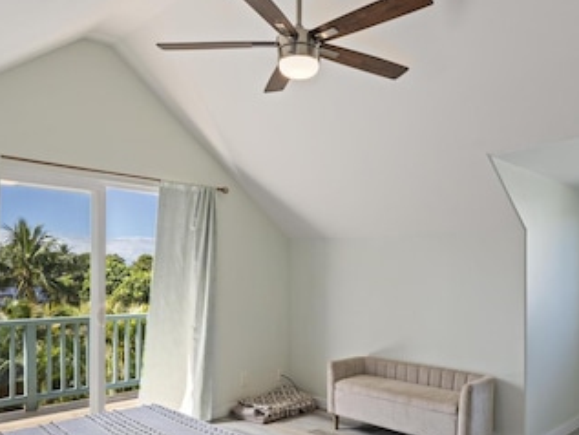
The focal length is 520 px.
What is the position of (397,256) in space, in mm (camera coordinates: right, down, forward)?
(958, 364, 4523)

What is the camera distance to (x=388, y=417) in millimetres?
3840

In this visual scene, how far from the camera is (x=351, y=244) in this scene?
16.0ft

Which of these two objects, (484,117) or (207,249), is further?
(207,249)

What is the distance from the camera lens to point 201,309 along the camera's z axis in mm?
4536

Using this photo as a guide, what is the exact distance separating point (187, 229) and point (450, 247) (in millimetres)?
2240

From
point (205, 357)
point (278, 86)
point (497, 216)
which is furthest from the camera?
point (205, 357)

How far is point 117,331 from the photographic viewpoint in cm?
490

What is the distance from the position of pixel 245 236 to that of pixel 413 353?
193 centimetres

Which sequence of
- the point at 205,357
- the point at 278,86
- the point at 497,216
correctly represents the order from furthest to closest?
the point at 205,357
the point at 497,216
the point at 278,86

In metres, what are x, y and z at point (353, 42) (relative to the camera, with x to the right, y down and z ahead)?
(0.38, -0.99, 3.14)

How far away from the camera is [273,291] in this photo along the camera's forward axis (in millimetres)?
5230

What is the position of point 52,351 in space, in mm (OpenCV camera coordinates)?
(-2047, 1179, 4454)

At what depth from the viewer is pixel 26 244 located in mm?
3979

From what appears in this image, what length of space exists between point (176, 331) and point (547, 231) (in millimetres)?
3155

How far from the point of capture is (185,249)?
4.56 meters

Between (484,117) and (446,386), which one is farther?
(446,386)

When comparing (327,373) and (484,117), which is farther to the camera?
(327,373)

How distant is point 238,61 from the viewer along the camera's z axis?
3670 mm

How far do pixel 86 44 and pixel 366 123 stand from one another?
220 cm

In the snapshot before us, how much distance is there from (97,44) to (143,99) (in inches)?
19.6

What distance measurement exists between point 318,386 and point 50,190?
297 centimetres

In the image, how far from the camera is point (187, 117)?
4535mm
